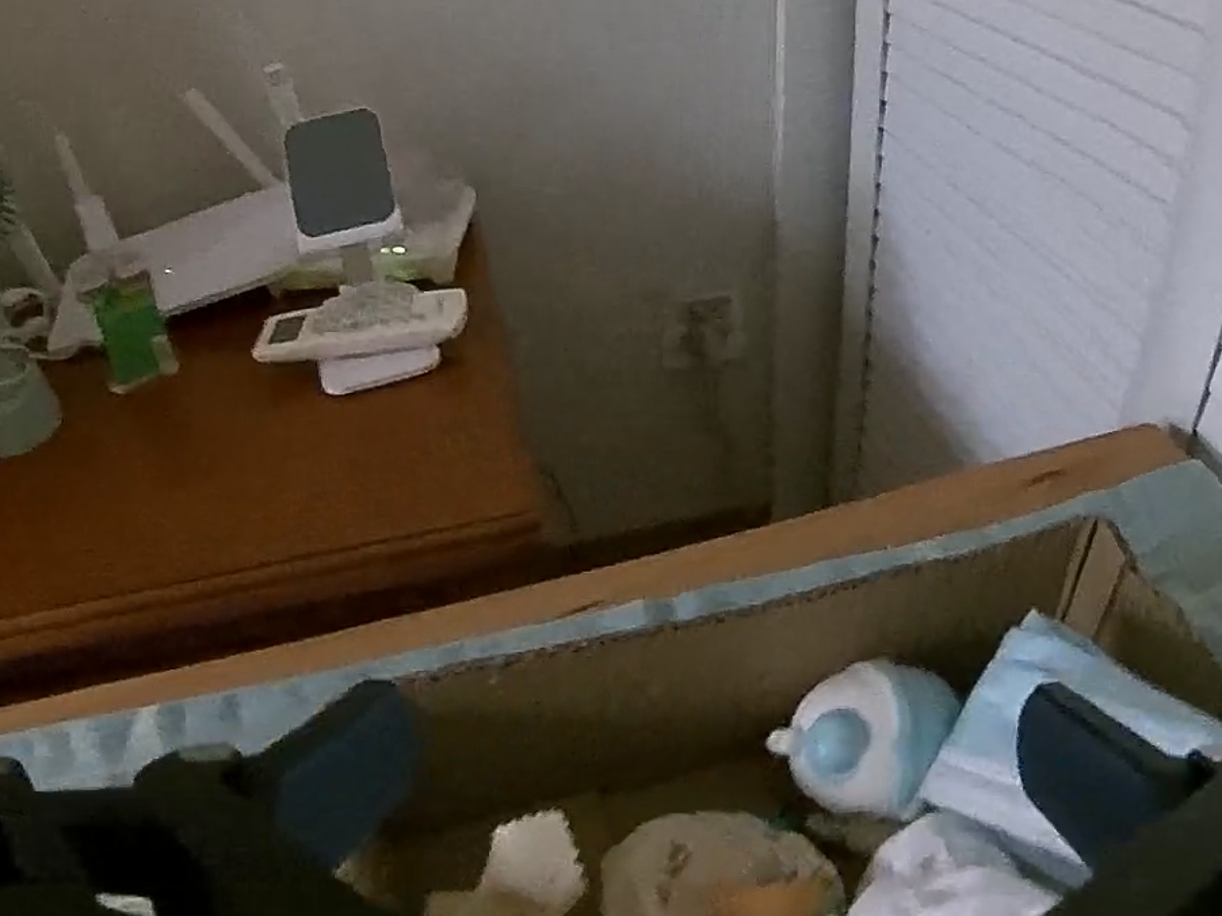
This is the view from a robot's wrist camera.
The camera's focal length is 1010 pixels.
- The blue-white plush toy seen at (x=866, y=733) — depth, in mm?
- 251 mm
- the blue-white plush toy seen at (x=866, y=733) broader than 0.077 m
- No
